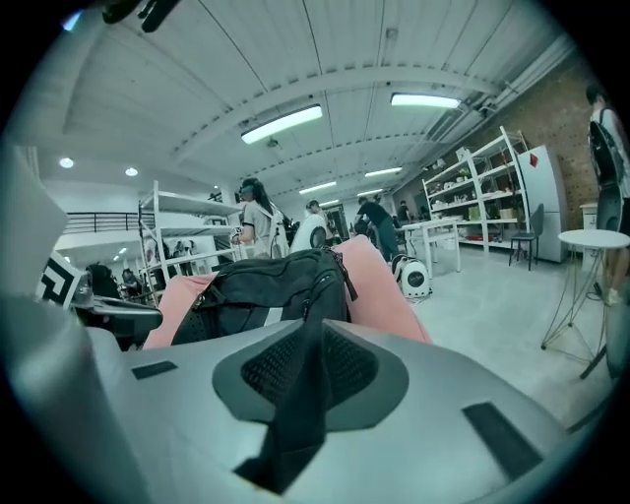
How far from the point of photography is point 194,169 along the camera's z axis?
240.5 cm

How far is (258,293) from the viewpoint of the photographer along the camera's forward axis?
0.255 metres

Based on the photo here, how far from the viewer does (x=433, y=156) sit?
3306 millimetres

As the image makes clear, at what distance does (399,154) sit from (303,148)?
2.862 m

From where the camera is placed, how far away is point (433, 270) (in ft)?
6.756

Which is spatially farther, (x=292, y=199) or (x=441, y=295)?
(x=292, y=199)

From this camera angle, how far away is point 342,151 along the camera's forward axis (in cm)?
328.3

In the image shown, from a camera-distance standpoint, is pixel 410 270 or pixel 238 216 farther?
pixel 238 216

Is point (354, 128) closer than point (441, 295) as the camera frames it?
No

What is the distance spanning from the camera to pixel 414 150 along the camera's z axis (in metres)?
3.306

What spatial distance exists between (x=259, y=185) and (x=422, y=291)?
2.009 m

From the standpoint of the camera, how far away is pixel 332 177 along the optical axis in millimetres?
4885

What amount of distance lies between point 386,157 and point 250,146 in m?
3.790

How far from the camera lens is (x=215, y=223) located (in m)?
2.337

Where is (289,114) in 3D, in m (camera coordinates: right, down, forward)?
(-0.327, -1.767, 1.522)

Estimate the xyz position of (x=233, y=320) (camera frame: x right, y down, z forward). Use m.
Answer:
(-0.143, 0.123, 0.228)

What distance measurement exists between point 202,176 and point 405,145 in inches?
200.48

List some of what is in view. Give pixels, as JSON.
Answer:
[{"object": "backpack", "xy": [266, 290]}]
